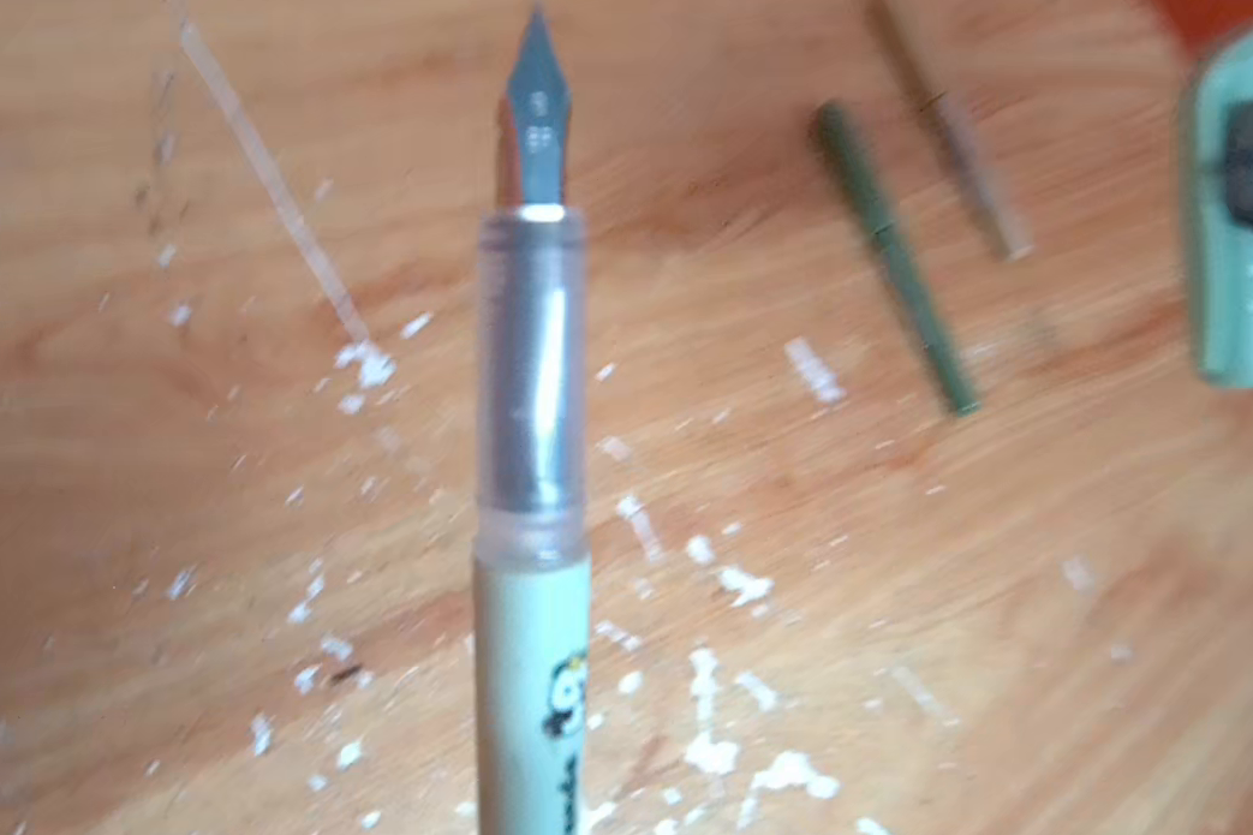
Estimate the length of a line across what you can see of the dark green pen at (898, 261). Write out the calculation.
Actual size ≈ 13.9 cm
Edges: (823, 105), (971, 413)
Size in the image = √((971 − 823)² + (413 − 105)²) = 342 px
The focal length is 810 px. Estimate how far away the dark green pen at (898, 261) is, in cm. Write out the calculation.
Depth = focal length × actual size / size in the image = 810 × 13.9 / 342 = 32.9 cm
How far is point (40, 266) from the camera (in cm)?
23.1
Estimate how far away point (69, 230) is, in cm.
23.6
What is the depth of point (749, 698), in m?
0.269
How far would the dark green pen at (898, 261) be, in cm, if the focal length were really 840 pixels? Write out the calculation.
Depth = focal length × actual size / size in the image = 840 × 13.9 / 342 = 34.1 cm
